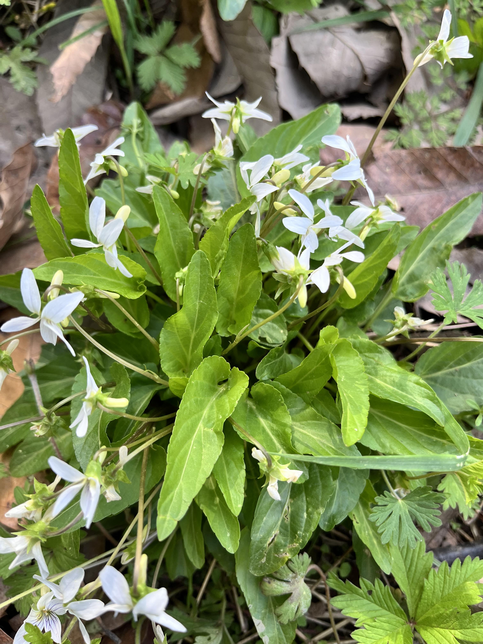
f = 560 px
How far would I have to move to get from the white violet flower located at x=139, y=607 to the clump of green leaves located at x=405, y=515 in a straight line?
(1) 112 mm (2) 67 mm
1

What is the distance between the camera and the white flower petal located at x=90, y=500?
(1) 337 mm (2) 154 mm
2

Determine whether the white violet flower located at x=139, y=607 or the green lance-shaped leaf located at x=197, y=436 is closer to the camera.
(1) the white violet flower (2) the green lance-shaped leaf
1

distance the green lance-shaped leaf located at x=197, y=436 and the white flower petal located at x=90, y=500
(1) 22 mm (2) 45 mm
2

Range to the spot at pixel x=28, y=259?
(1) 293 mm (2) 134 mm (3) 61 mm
1

